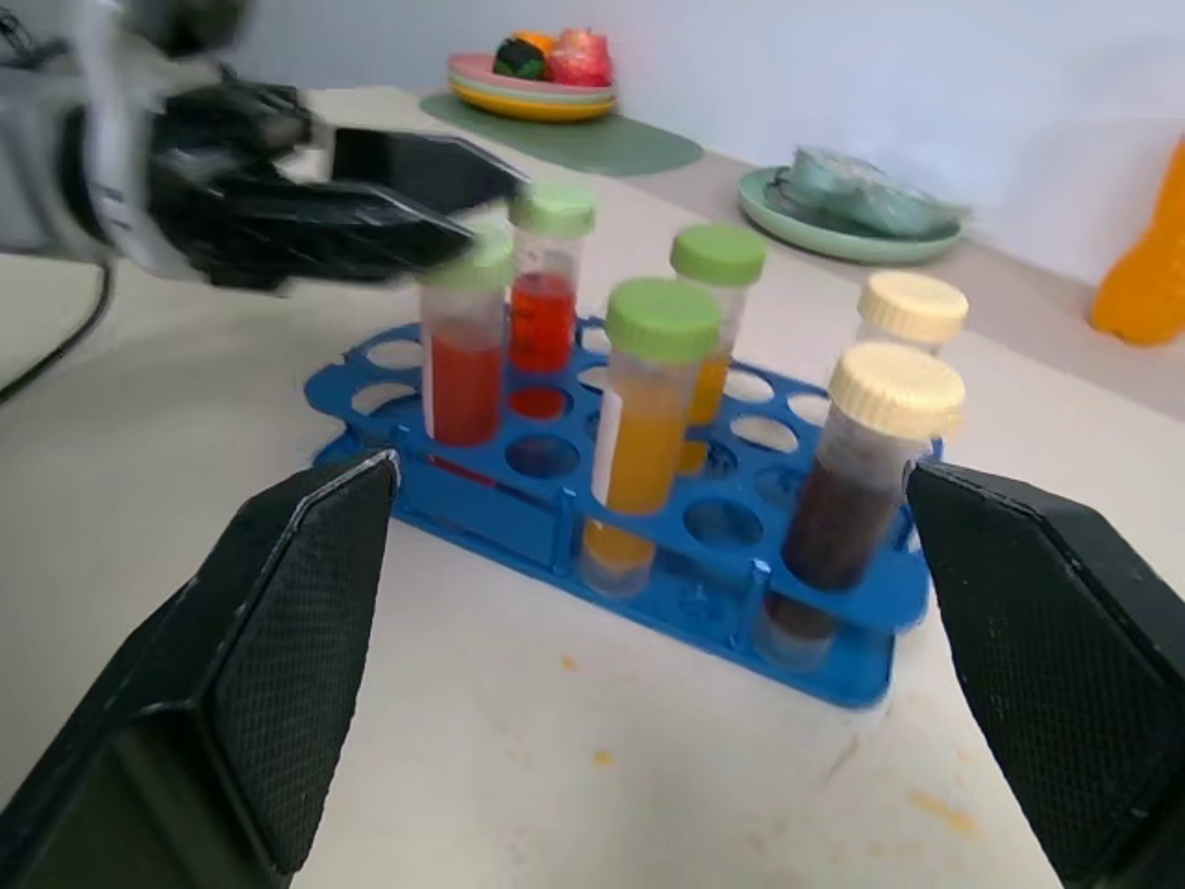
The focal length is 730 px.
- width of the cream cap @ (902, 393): 3 cm
